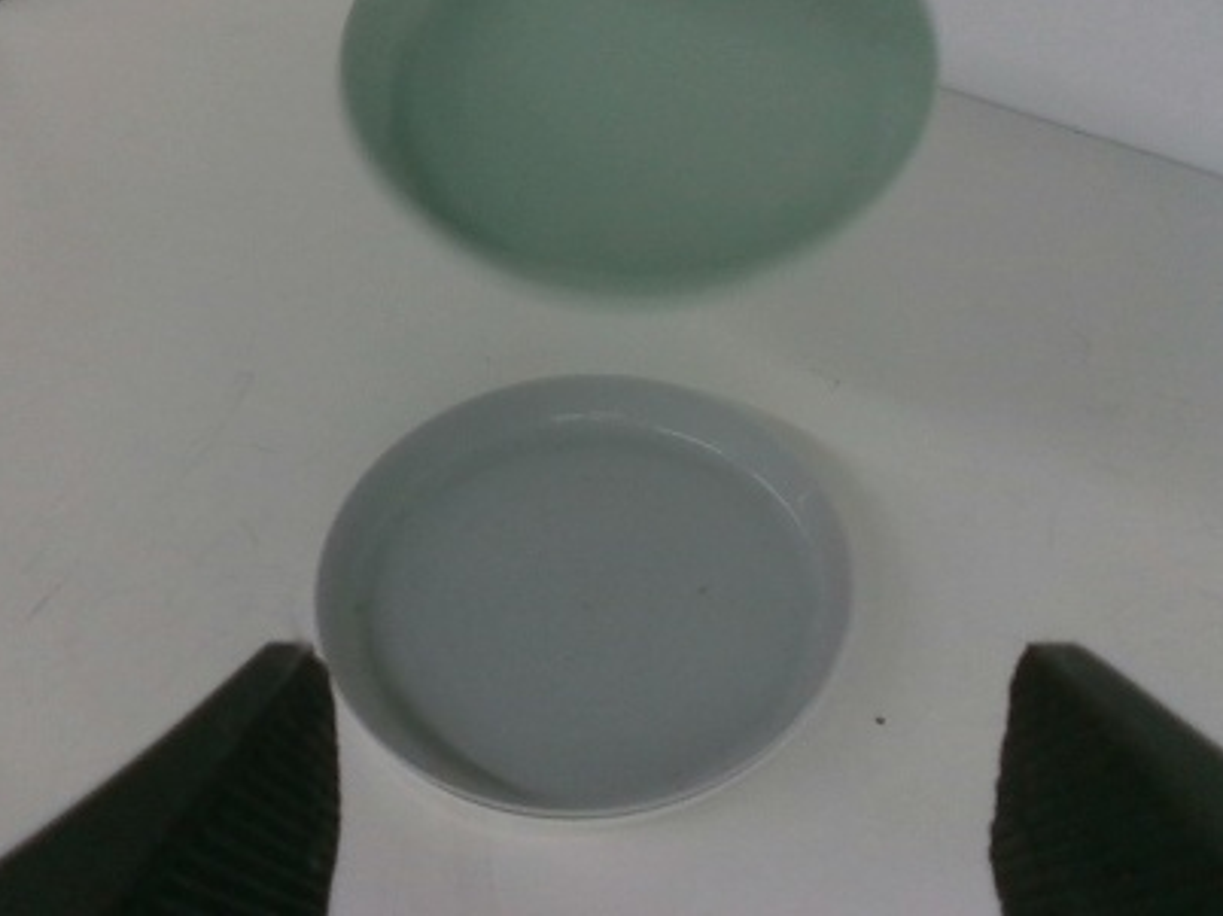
Measured point to point, the green bowl near [646, 68] and the grey bowl near [585, 579] are 7.1 in apart.
The real width of the grey bowl near [585, 579] is roughly 7.3 in.
The grey bowl near [585, 579] sits 19.3 in from the camera.
